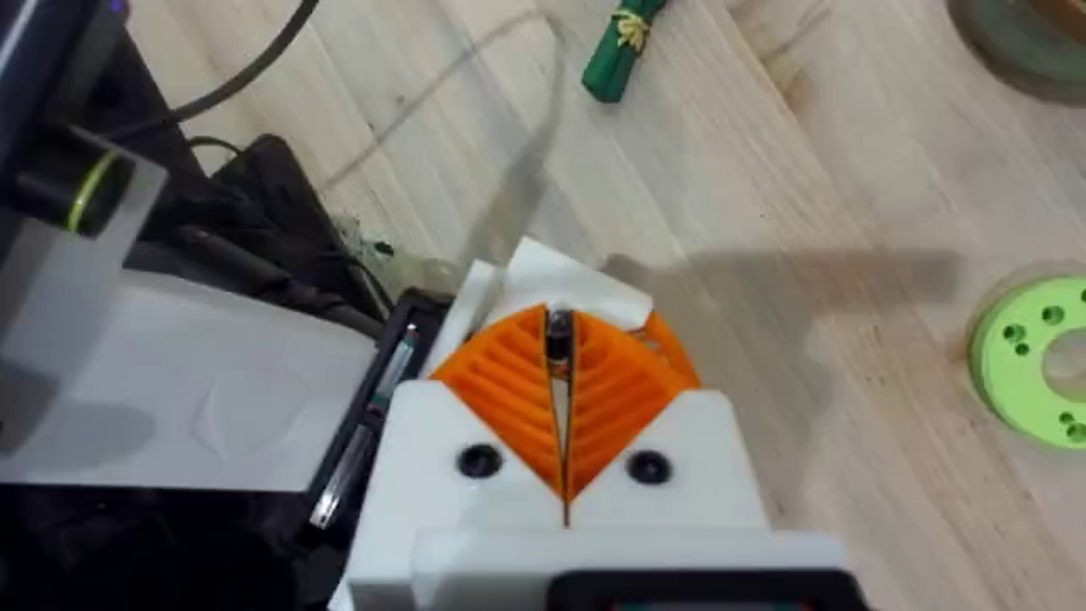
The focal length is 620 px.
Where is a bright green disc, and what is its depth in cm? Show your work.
Position in the image: (1039, 313)
Opposite edges: (1027, 287), (1027, 433)
Apparent size = 433 − 287 = 146 px
Actual size ≈ 7.5 cm
Depth = focal length × actual size / apparent size = 620 × 7.5 / 146 = 31.8 cm
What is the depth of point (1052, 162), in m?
0.33
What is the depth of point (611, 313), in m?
0.21
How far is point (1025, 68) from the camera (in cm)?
30.7
